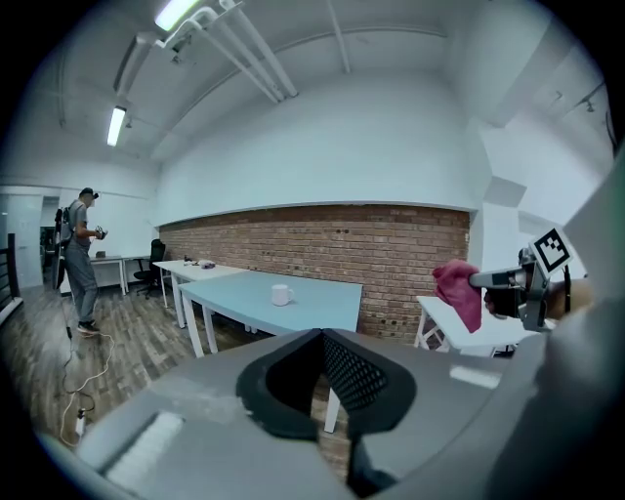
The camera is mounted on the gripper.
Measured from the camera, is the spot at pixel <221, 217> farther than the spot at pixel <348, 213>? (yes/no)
Yes.
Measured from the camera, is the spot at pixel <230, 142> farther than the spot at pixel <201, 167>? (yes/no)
No.
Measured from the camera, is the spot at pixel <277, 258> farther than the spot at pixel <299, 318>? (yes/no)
Yes.
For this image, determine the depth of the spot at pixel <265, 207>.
1.34 m.
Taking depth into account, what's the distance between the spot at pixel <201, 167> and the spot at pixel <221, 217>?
0.94 m.
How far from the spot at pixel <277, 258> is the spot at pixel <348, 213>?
0.79 m.
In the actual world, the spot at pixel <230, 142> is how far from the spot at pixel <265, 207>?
1.17 m.
